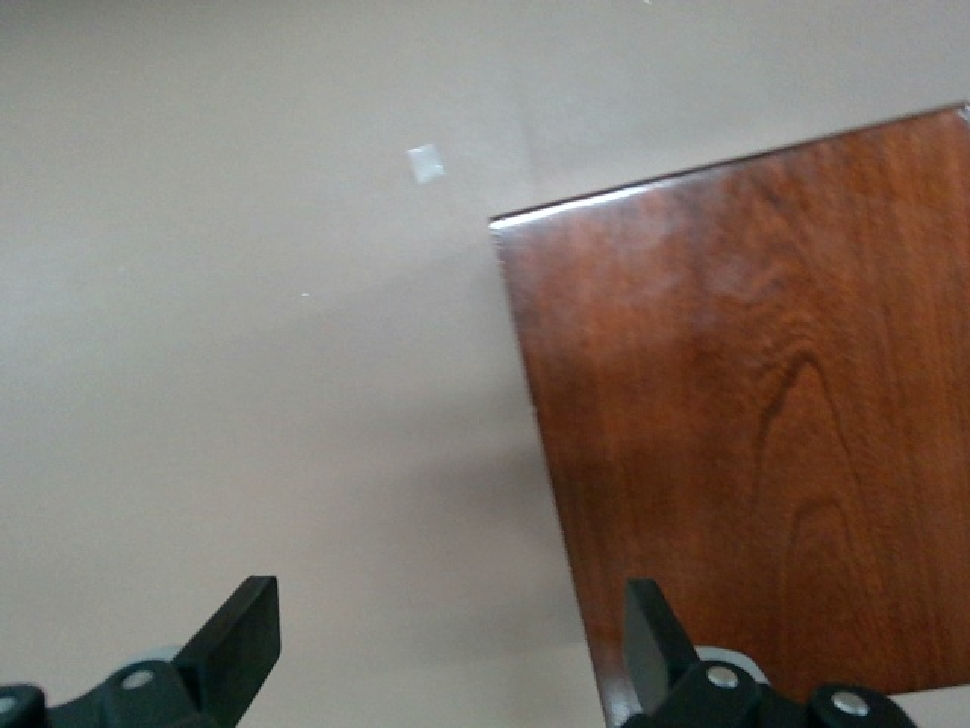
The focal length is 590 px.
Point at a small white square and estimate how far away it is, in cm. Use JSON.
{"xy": [426, 160], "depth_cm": 52.4}
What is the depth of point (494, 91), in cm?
51.0
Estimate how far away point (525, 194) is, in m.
0.525
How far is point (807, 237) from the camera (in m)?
0.317
